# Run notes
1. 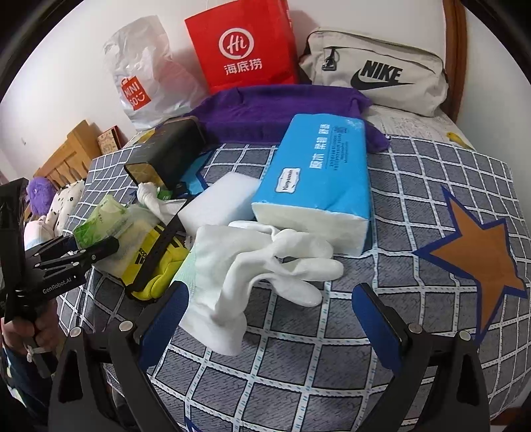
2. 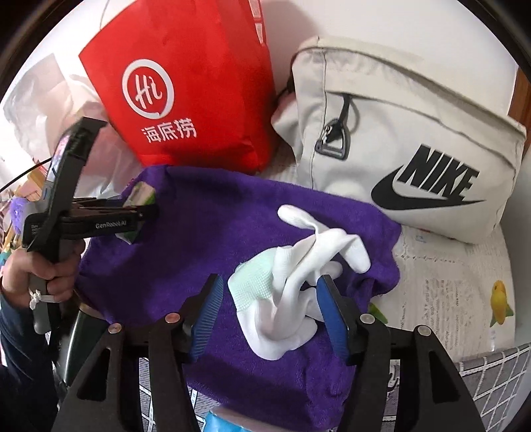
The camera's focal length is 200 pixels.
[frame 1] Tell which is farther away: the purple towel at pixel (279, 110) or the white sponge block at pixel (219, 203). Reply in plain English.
Of the purple towel at pixel (279, 110) and the white sponge block at pixel (219, 203), the more remote from the camera is the purple towel.

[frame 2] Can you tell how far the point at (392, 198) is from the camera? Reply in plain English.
The point at (392, 198) has a depth from the camera of 6.8 inches.

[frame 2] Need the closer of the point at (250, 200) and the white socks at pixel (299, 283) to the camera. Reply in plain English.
Looking at the point at (250, 200) and the white socks at pixel (299, 283), what sits nearer the lens is the white socks at pixel (299, 283).

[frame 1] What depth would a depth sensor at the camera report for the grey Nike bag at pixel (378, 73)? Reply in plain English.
Along the camera's viewing axis, the grey Nike bag at pixel (378, 73) is 11.3 inches out.

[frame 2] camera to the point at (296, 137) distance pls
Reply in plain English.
From where the picture was taken, the point at (296, 137) is about 8.6 inches away.

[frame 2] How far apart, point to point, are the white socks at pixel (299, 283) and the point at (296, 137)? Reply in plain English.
From the white socks at pixel (299, 283) to the point at (296, 137) it is 6.5 inches.

